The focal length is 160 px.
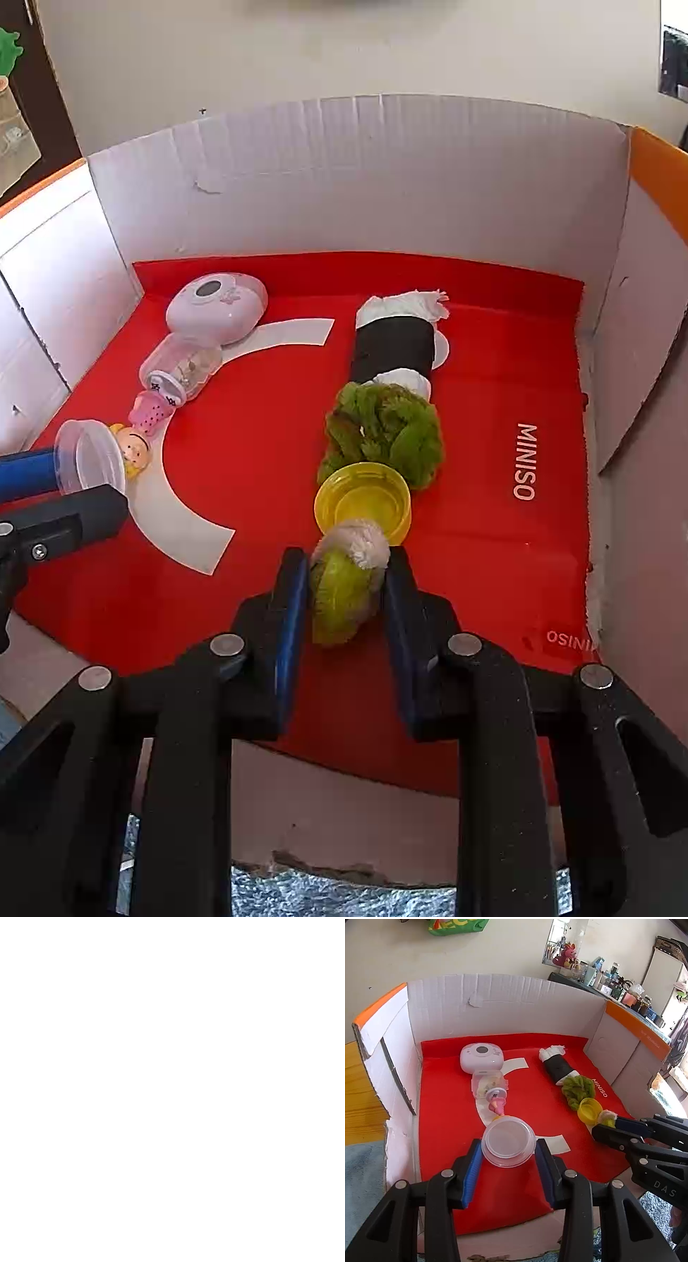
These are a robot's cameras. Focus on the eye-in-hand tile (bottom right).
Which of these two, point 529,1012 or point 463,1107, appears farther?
point 529,1012

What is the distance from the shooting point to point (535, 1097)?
18.1 cm

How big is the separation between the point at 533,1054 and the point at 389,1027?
186mm

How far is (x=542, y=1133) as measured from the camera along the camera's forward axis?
150 millimetres

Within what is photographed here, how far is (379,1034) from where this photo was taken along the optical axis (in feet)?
0.223

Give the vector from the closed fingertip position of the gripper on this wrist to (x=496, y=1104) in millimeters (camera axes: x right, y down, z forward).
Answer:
(-12, -31, 15)

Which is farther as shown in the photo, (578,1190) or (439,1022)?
(439,1022)

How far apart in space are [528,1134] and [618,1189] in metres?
0.079

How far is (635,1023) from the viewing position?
163 millimetres

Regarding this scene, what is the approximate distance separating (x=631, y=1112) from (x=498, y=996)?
23.5cm

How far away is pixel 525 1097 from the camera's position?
0.583 feet

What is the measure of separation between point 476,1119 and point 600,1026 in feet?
0.783

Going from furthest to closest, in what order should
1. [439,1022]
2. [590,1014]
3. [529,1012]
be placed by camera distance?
[590,1014] → [529,1012] → [439,1022]

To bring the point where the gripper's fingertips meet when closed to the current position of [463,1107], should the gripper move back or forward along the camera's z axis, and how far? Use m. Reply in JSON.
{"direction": "forward", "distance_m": 0.025}

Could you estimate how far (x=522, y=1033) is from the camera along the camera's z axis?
0.214 m

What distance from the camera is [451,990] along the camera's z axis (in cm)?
14.2

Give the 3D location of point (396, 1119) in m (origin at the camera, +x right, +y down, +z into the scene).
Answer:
(-0.090, 0.021, 0.096)

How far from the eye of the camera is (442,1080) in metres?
0.171

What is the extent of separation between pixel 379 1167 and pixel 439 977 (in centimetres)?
19.6

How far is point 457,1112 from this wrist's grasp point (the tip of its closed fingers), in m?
0.059

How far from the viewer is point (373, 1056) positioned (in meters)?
0.066

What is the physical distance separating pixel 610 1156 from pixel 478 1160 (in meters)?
0.134

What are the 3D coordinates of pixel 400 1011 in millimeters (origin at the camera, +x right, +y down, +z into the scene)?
(-104, -76, 108)

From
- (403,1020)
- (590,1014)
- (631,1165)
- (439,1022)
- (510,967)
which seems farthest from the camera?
(510,967)

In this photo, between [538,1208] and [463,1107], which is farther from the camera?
[463,1107]

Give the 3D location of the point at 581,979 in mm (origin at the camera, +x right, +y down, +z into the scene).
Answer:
(471, -815, 899)

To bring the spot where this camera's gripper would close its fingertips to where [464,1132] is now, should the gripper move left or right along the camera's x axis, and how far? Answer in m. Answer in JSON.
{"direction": "left", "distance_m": 0.041}
